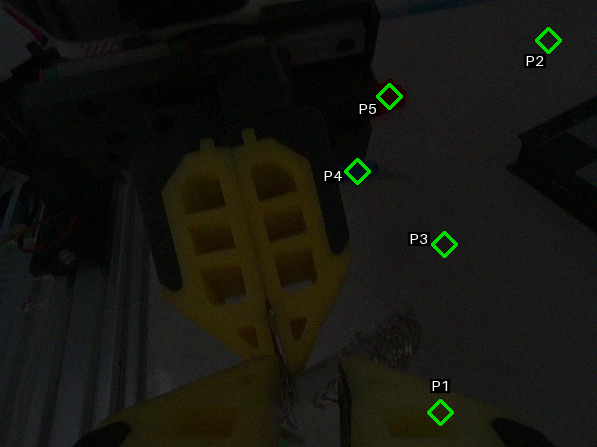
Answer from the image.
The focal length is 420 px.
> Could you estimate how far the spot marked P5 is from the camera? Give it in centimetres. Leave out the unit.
47.9
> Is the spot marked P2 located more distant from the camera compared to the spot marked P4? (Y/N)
Y
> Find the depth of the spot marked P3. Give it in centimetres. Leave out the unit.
36.2
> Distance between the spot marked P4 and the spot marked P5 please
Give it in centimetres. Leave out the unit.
12.1
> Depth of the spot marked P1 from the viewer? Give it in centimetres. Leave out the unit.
6.9
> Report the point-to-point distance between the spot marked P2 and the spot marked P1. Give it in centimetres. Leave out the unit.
64.5
